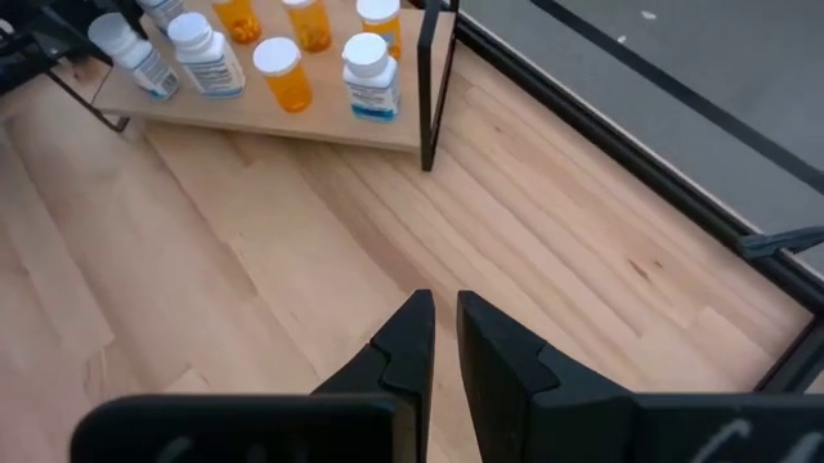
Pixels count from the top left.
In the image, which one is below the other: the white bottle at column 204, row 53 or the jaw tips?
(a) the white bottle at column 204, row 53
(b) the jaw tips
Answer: b
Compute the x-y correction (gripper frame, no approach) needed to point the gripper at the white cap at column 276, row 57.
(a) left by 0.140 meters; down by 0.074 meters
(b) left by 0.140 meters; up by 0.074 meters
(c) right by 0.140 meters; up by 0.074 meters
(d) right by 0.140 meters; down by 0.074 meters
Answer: b
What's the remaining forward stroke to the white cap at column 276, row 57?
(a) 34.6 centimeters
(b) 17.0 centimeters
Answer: a
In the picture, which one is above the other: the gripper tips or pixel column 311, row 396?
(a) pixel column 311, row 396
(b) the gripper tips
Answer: b
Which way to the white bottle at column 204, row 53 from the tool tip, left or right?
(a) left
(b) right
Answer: a
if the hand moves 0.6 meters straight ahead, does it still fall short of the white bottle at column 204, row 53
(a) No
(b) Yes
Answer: a
